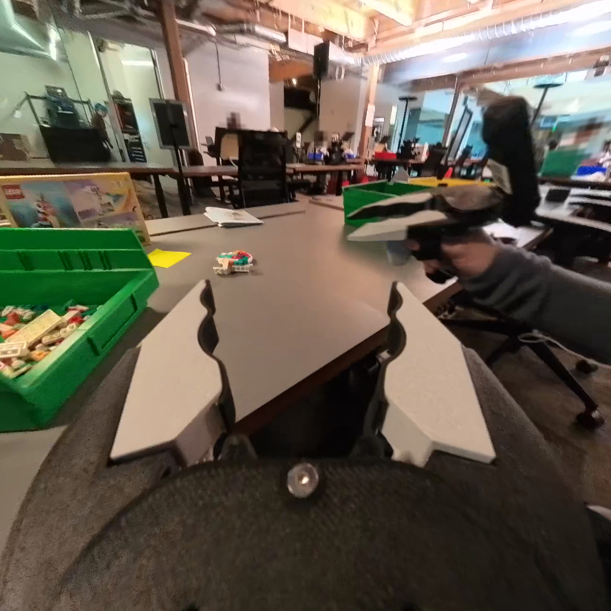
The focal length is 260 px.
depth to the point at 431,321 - 0.100 m
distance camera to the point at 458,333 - 1.460 m
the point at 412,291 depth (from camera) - 0.416 m
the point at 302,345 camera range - 0.294 m
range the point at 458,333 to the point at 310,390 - 1.480 m
